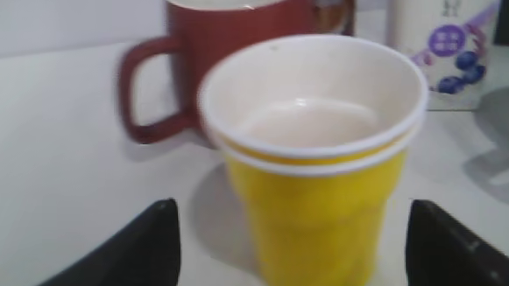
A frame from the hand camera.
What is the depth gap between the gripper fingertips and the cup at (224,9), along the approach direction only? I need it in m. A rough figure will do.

Approximately 0.10 m.

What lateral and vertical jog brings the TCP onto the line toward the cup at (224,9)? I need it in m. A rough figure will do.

Approximately 0.03 m left and 0.05 m up.

